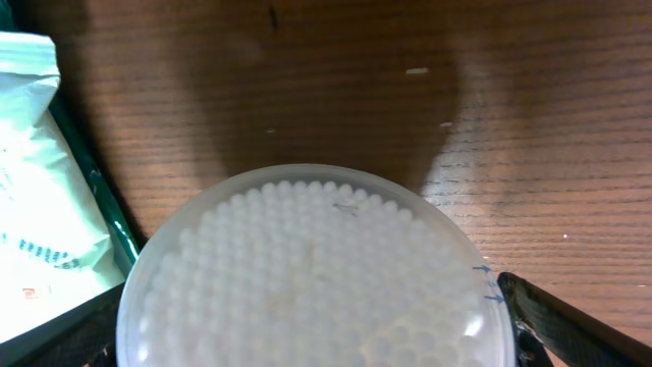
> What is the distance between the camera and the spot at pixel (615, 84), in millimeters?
81mm
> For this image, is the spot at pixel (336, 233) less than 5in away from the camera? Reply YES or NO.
YES
